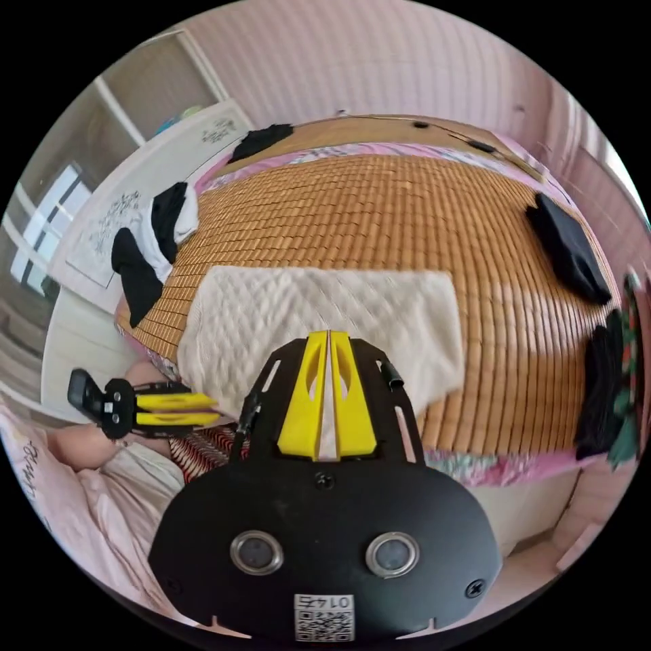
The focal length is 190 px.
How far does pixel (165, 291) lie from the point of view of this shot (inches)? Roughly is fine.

It's about 19 in away.

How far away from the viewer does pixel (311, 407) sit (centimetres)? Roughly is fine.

It's 7 cm away.

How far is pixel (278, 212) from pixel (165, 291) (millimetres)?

They're about 430 mm apart.

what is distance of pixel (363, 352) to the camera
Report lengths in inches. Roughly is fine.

Somewhere near 4 in.

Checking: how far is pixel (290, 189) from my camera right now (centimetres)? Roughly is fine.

50 cm, roughly.

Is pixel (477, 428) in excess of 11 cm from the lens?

yes

